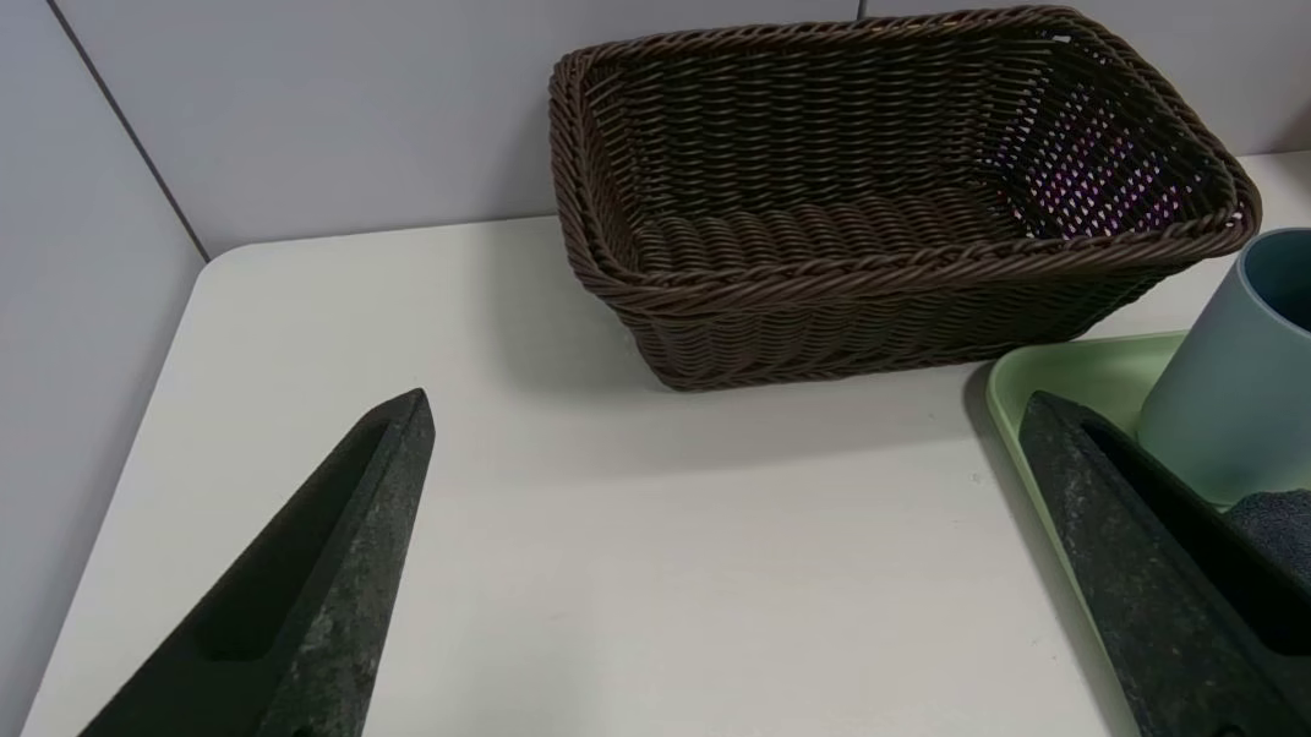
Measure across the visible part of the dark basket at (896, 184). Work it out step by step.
Physical span ~ 29.6 cm
Edges: (561, 224), (1235, 159)
Span in pixels = sqrt((1235 - 561)**2 + (224 - 159)**2) = 677 px
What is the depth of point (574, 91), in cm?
39.4
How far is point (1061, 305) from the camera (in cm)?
36.1
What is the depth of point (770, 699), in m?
0.30
